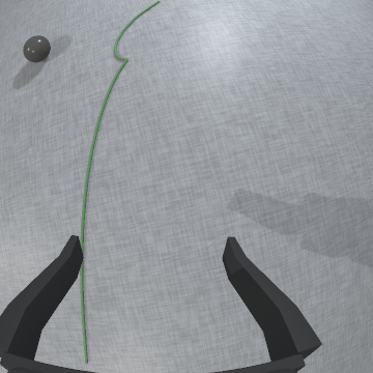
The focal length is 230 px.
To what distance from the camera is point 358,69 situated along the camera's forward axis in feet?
0.804

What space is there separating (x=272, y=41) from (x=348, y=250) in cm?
27.0

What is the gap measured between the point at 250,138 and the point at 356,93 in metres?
0.185

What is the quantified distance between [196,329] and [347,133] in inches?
11.03

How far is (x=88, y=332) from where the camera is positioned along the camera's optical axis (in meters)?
0.200

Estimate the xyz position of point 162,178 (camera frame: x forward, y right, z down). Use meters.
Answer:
(0.222, -0.024, -0.008)

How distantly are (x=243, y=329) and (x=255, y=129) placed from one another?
20.8cm

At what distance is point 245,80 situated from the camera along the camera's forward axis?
0.777 ft

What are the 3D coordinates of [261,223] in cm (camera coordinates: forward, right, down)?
(21.7, 7.5, 3.6)

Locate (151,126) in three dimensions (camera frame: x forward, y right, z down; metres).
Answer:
(0.229, -0.035, -0.062)

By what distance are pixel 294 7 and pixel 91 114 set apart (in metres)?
0.348

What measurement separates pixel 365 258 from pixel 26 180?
0.416m

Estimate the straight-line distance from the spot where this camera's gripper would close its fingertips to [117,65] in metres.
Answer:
0.224

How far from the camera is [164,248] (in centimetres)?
21.3

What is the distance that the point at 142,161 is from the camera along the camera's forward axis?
0.735 feet

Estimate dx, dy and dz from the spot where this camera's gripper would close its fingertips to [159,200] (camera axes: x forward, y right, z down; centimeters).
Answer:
(9.8, -0.8, -2.1)

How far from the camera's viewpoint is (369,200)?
0.221 m

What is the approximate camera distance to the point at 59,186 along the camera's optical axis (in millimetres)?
220

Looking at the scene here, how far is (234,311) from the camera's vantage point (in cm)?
20.6

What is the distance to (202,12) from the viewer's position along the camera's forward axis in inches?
9.92
